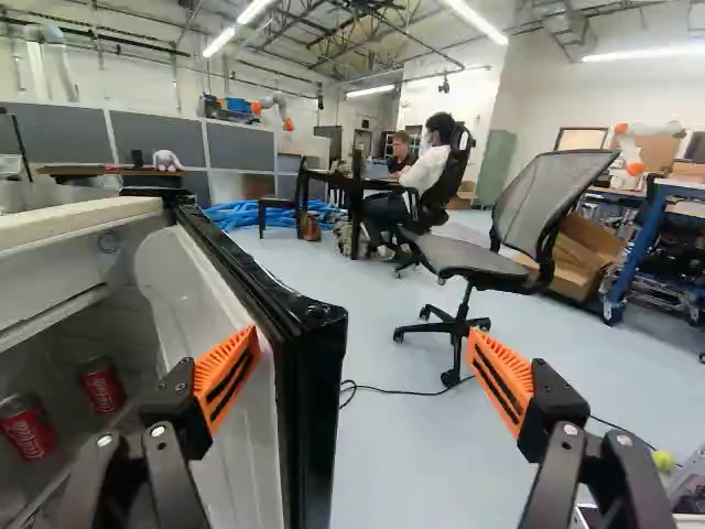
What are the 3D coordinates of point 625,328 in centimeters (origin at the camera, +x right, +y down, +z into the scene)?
(188.8, 38.6, 186.2)

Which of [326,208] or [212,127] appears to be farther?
[326,208]

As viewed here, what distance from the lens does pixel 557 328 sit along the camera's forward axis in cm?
177.8

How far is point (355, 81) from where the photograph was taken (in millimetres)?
6977

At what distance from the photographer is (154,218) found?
0.439 meters

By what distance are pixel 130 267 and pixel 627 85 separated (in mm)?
7601

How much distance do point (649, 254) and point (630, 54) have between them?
5380 millimetres

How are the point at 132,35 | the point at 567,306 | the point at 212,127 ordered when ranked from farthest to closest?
the point at 132,35 → the point at 212,127 → the point at 567,306

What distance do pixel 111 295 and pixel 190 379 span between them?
0.570m

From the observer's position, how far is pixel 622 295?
1907mm

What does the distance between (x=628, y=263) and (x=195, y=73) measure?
8287 mm

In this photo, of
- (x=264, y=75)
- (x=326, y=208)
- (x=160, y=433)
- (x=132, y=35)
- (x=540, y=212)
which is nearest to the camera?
(x=160, y=433)

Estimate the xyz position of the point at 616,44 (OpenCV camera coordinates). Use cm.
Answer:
(470.2, -429.9, 461.6)

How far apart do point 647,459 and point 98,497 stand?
0.619ft

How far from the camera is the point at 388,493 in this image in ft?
2.570

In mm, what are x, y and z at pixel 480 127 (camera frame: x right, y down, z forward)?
(2580, -3259, 5750)

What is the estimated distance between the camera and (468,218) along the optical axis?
5.530 metres

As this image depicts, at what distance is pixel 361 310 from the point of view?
1.779m

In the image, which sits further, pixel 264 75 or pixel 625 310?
pixel 264 75

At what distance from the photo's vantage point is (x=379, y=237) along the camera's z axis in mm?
2528

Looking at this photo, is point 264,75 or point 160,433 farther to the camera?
point 264,75

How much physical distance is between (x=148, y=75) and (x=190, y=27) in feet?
4.452

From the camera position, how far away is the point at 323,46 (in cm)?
666.7
